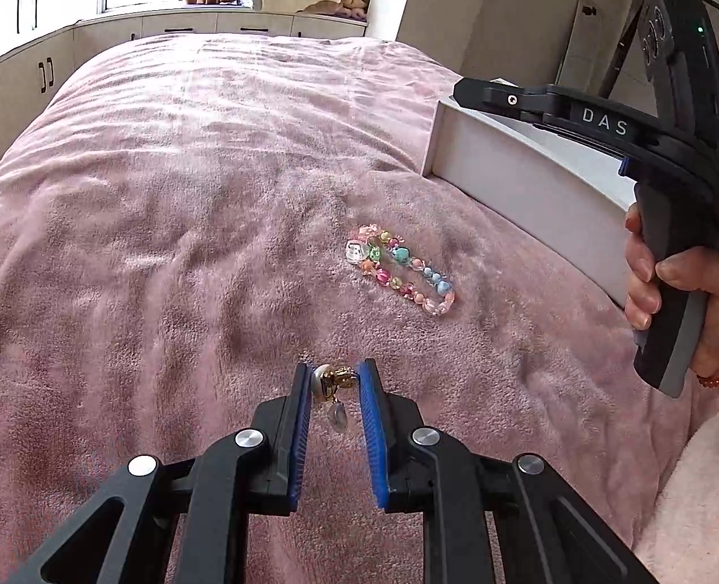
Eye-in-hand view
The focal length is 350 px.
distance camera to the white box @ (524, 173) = 30.2 centimeters
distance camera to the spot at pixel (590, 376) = 23.3 centimeters
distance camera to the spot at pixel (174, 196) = 23.0 centimeters
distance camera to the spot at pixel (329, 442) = 15.9 centimeters
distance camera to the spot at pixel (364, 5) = 132.2 centimeters
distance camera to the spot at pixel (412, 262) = 26.0 centimeters
